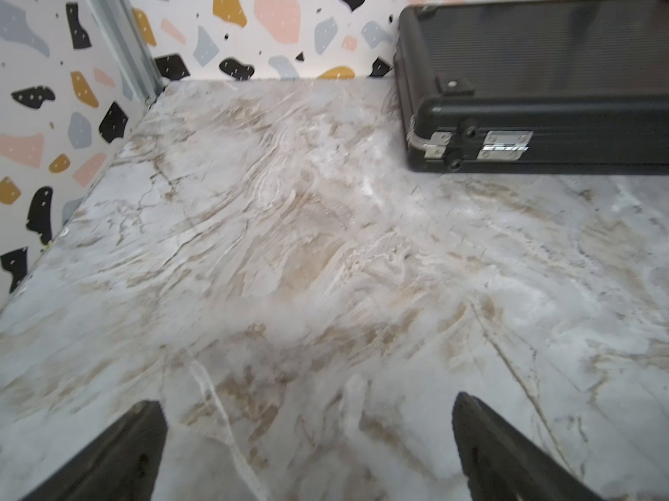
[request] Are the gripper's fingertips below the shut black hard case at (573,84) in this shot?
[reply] Yes.
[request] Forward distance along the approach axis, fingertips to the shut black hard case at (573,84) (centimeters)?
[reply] 19.0 cm.
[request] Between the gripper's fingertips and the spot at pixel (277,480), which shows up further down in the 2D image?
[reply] The spot at pixel (277,480).
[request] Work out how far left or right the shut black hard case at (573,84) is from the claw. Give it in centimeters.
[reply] 19.8 cm right.
